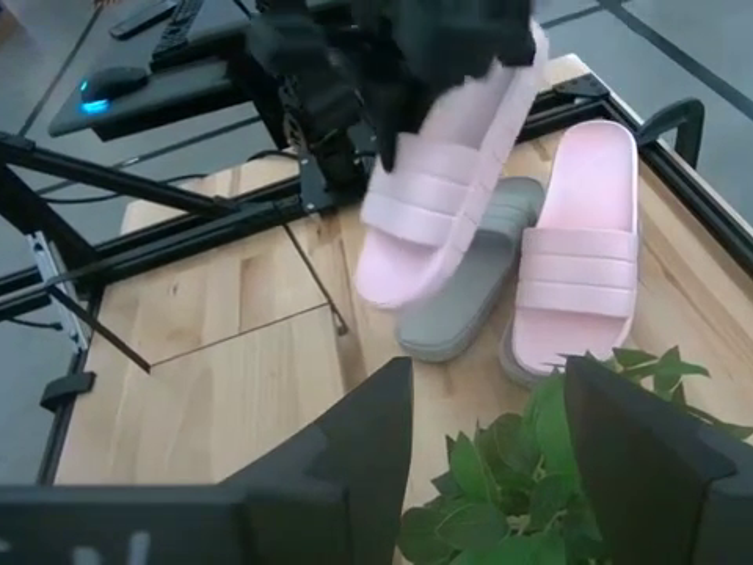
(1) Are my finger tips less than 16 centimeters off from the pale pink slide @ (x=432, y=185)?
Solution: no
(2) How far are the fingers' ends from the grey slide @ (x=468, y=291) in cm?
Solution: 40.8 centimeters
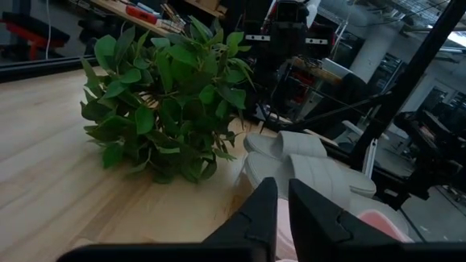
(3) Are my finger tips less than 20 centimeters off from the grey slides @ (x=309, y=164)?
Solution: no
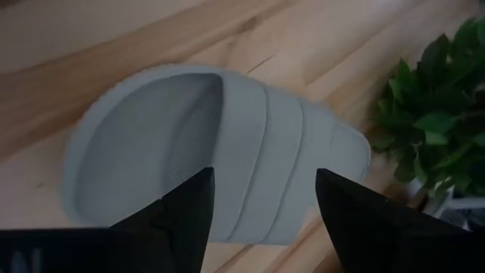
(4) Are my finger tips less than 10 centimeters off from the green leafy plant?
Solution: no
